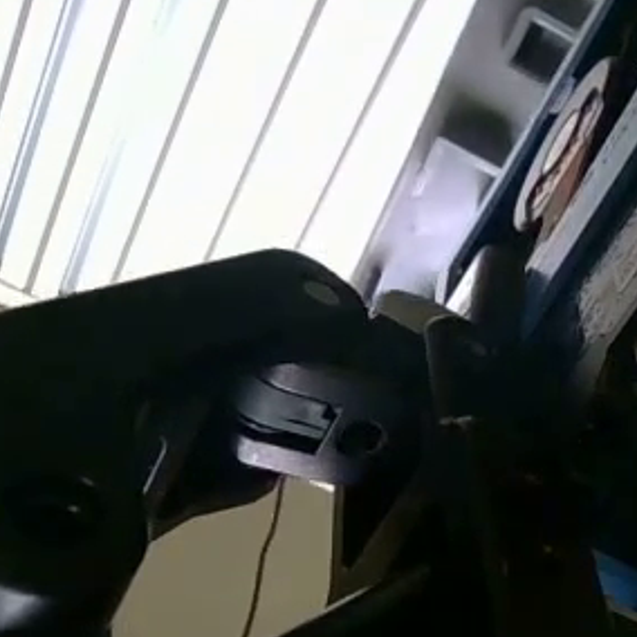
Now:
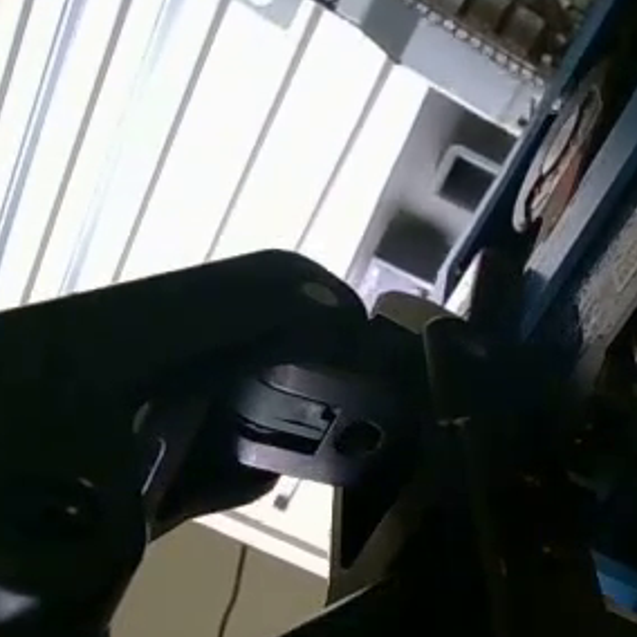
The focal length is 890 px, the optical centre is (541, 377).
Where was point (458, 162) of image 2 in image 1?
[532, 28]
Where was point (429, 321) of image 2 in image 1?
on the gripper
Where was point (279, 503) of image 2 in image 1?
hidden
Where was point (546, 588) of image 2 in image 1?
on the gripper
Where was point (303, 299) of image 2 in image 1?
on the gripper
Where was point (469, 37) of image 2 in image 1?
out of view
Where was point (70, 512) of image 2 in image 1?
on the gripper
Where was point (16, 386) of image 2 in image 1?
on the gripper
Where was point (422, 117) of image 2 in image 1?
out of view
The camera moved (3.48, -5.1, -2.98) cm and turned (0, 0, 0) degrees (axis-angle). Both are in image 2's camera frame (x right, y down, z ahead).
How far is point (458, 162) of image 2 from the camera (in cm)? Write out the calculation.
Match in image 1: (532, 28)
Lens distortion: small
Without the rotation = (532, 28) rotated by (0, 0, 0) degrees = (532, 28)
Shift in y = 28 - 162 = -134 px
Pixels from centre = 28 - 377 = -349 px
Depth = (focal length * move down - pixels from centre * move ahead) / shift = (890 * (-5.1) - (-349) * (-2.98)) / (-134) = (-4539 - 1040.02) / (-134) = -5579.02 / (-134) = 41.6 cm
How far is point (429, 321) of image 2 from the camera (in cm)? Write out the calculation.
Match in image 1: it moves with the camera, so can't triangulate
Depth ~ 12.1 cm
